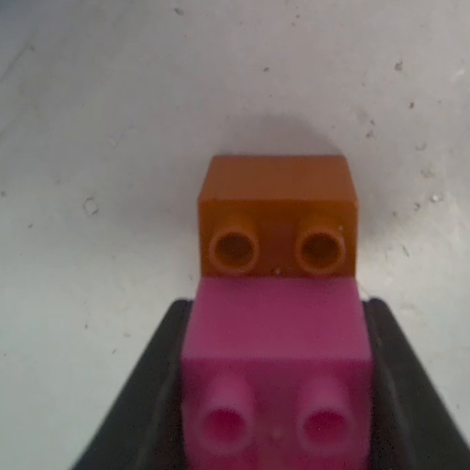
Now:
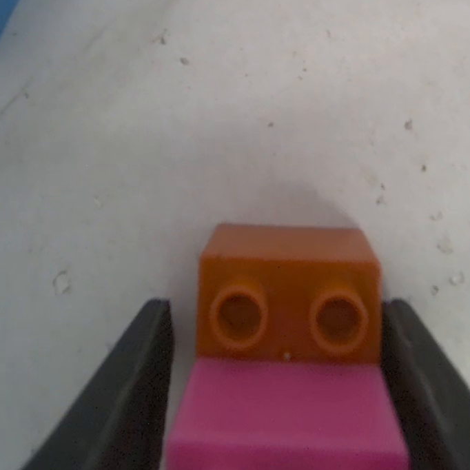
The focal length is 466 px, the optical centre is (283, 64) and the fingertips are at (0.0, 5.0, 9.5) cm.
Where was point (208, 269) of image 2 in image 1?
[206, 211]
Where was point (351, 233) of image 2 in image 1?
[341, 162]
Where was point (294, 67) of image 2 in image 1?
[287, 14]
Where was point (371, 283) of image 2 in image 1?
[351, 217]
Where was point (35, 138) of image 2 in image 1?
[47, 87]
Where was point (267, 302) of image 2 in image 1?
[259, 236]
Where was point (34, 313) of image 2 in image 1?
[71, 230]
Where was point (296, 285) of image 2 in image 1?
[284, 218]
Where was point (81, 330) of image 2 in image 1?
[113, 242]
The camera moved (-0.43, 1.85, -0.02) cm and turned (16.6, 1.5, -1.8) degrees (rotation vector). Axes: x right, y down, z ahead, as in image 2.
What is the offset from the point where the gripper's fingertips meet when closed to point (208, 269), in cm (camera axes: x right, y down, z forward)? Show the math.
Match in image 1: (206, 211)
Lens distortion: small
With the camera's turn undone = (206, 211) rotated by (-16.6, -1.5, 1.8) degrees = (173, 378)
Shift in y = 378 − 269 = 109 px
Pixels from centre = 378 − 64 = 314 px
Depth = (focal length × move down − pixels from centre × move ahead) / shift = (466 × 1.85 − 314 × (-0.02)) / 109 = (862.1 − (-6.28)) / 109 = 868.38 / 109 = 8.0 cm
Right of the camera ≈ -1.3 cm
Down from the camera ≈ 3.3 cm
Offset = (right, down, depth) − fingertips = (-1.3, 3.3, 8.0) − (0.0, 5.0, 9.5) = (-1.3, -1.7, -1.5) cm
Would the fingertips close on that exact spot? no
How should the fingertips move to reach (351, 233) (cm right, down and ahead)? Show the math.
Match in image 1: (341, 162)
Lens distortion: small
With the camera's turn undone = (341, 162) rotated by (-16.6, -1.5, 1.8) degrees = (329, 318)
Shift in y = 318 − 233 = 85 px
Pixels from centre = 318 − 64 = 254 px
Depth = (focal length × move down − pixels from centre × move ahead) / shift = (466 × 1.85 − 254 × (-0.02)) / 85 = (862.1 − (-5.08)) / 85 = 867.18 / 85 = 10.2 cm
Right of the camera ≈ 1.5 cm
Down from the camera ≈ 3.5 cm
Offset = (right, down, depth) − fingertips = (1.5, 3.5, 10.2) − (0.0, 5.0, 9.5) = (1.5, -1.5, 0.7) cm
Would the fingertips close on that exact spot? maybe
